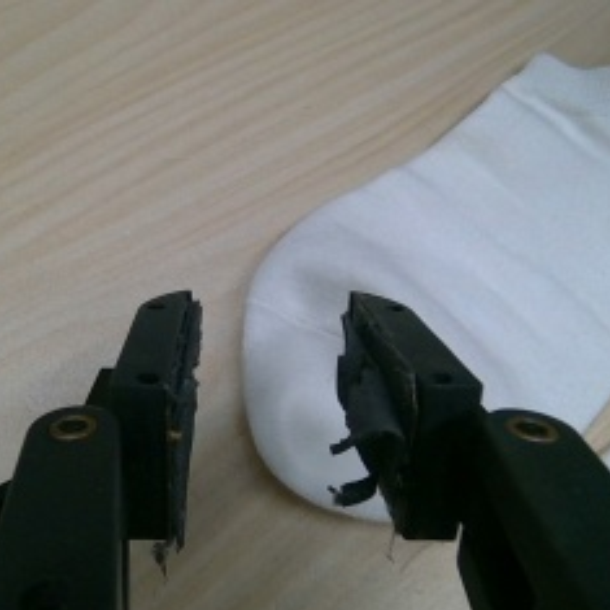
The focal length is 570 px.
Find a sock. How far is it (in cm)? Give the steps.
Position in the image: (577, 214)
Edges: (425, 154), (601, 408)
Size in the image = √((601 − 425)² + (408 − 154)²) = 309 px
Real size ≈ 8.5 cm
Depth = focal length × real size / size in the image = 570 × 8.5 / 309 = 15.7 cm
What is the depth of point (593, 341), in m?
0.147
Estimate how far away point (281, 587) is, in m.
0.114
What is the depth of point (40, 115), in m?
0.164
